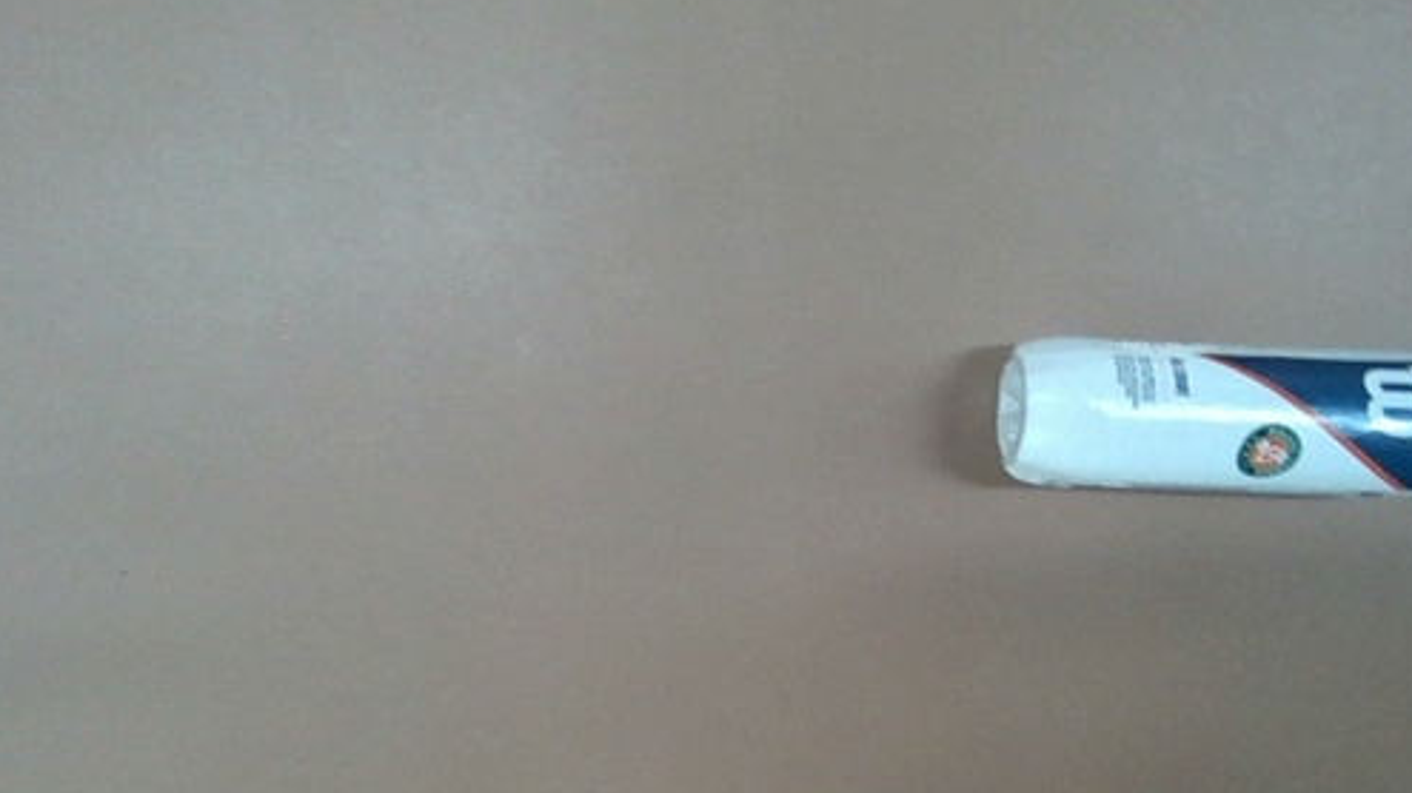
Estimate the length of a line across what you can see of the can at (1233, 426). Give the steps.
True span ≈ 7.0 cm
Edges: (1231, 493), (1236, 350)
Span in the image = √((1236 − 1231)² + (493 − 350)²) = 143 px
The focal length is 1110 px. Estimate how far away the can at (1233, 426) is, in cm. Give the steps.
Depth = focal length × true span ÷ span in the image = 1110 × 7.0 ÷ 143 = 54.3 cm
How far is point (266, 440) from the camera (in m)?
0.612
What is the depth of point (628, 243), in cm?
58.7
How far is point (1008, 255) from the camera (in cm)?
58.6
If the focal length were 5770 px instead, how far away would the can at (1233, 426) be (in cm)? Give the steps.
Depth = focal length × true span ÷ span in the image = 5770 × 7.0 ÷ 143 = 282.4 cm
